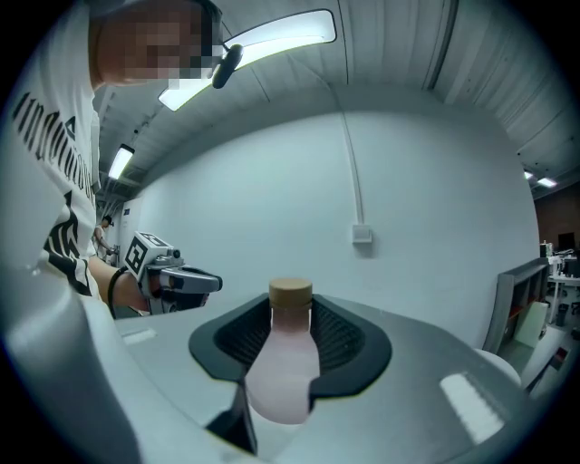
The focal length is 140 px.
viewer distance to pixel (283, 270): 730 mm
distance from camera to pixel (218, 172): 1012 mm
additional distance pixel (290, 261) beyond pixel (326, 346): 654 mm
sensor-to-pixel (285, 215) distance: 774 mm
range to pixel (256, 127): 975 mm
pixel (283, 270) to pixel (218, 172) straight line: 934 mm
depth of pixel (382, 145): 658 mm
